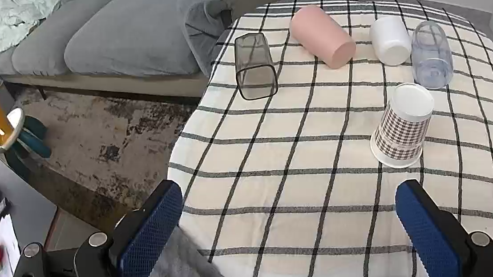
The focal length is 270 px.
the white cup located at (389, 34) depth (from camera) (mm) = 416
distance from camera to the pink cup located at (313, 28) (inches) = 17
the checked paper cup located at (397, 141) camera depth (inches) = 12
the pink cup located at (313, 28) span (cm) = 12
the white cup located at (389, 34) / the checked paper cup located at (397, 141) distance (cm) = 20
